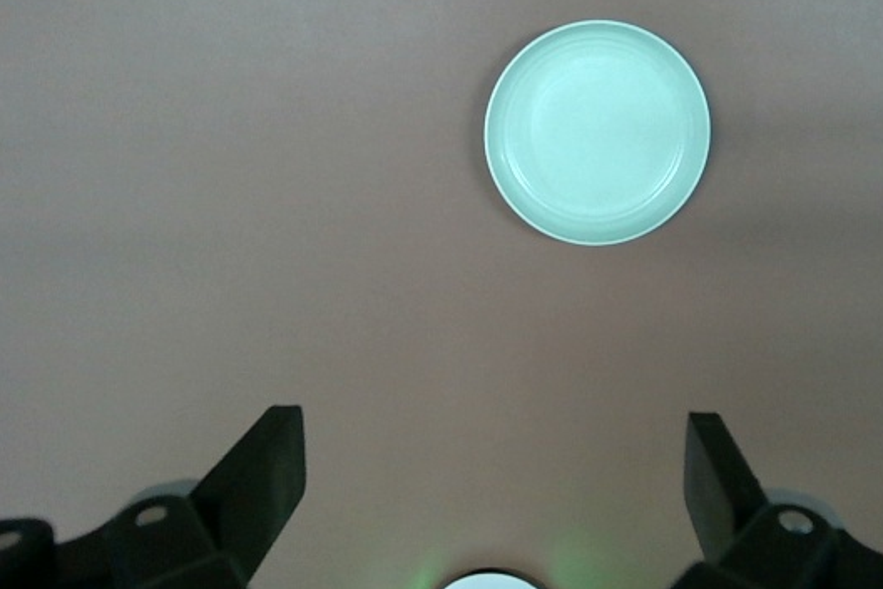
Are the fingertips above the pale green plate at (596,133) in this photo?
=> no
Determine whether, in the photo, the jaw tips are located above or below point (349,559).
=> above
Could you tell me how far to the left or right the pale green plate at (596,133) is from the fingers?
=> right by 0.063 m
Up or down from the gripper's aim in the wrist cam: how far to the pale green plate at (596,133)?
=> up by 0.085 m
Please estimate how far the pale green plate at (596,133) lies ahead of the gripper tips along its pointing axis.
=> around 0.437 m
